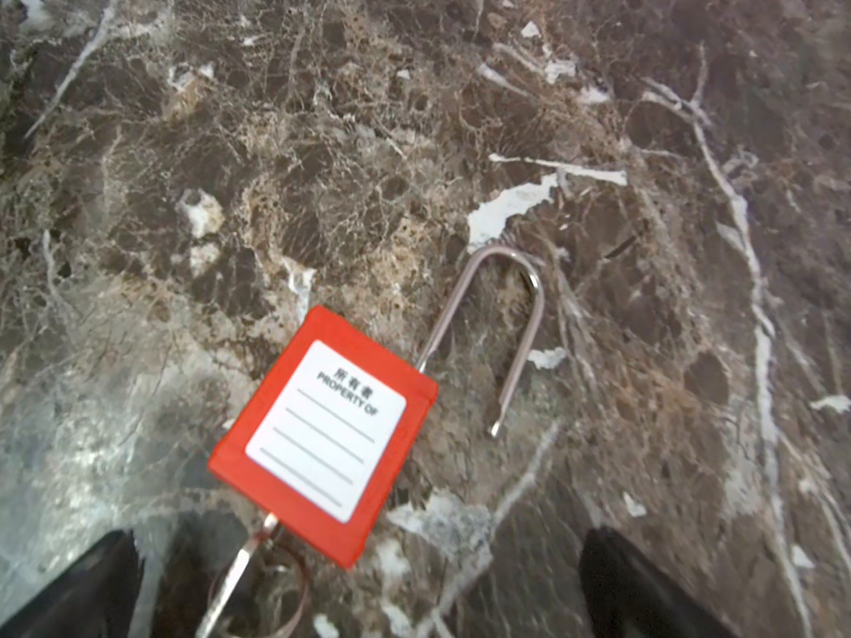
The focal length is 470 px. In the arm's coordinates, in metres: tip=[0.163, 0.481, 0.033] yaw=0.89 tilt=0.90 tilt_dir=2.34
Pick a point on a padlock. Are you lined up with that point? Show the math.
Padlock: at (313, 448)
Spot straight below the gripper: (349, 554)
Offset right in the image ≈ -0.009 m
Offset up in the image ≈ 0.020 m
Image right, in the arm's axes = (cos(yaw), sin(yaw)) = (cos(0.89), sin(0.89)) = (0.629, 0.777)
Image up, in the arm's axes = (-sin(yaw), cos(yaw)) = (-0.777, 0.629)
Move = offset right × image right + offset up × image up = -0.009 × (0.629, 0.777) + 0.020 × (-0.777, 0.629) = (-0.021, 0.006) m
Target = tip + move = (0.163, 0.481) + (-0.021, 0.006) = (0.142, 0.487) m
Distance to move = √((-0.021)² + 0.006²) = 0.022 m
Lined up (within 0.02 m)? 0.022 ≥ 0.02, so no
